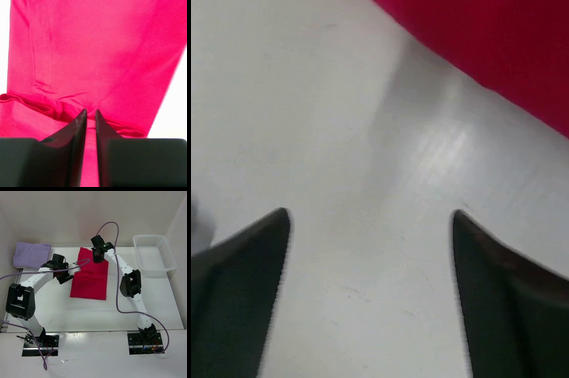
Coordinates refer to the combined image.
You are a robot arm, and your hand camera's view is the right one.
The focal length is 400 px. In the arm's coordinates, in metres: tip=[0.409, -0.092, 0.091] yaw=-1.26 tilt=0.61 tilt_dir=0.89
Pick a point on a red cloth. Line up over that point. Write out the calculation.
Red cloth: at (546, 36)
Going straight down, the gripper lands at: (423, 153)
Gap right in the image ≈ 0.053 m
Gap up in the image ≈ 0.063 m
Image right, in the arm's axes = (cos(yaw), sin(yaw)) = (cos(-1.26), sin(-1.26)) = (0.306, -0.952)
Image up, in the arm's axes = (-sin(yaw), cos(yaw)) = (0.952, 0.306)
Move = gap right * image right + gap up * image up = 0.053 * (0.306, -0.952) + 0.063 * (0.952, 0.306) = (0.076, -0.031) m
Target = tip + move = (0.409, -0.092) + (0.076, -0.031) = (0.485, -0.123) m
Length of the move = sqrt(0.076^2 + (-0.031)^2) = 0.082 m
Lined up before the move (within 0.02 m)? 0.082 >= 0.02, so no
